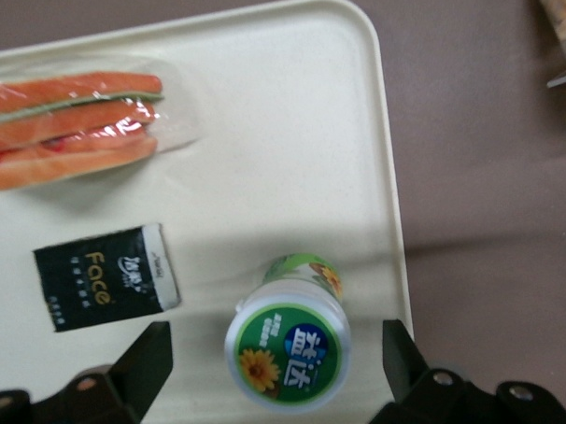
> Would a 5 in advance of the TCP along its approach vector fall short of the tray at <374, 116>?
no
> What move in the plane at right angles to the fingers makes the tool tip face the green gum at <288, 343> head-on?
right 0.1 in; down 0.2 in
> In the wrist cam, what up/down offset separates the end effector's pointing axis from the tray at <374, 116>?
up 3.8 in
> In image terms, is the tray at <374, 116> left of the end effector?
no
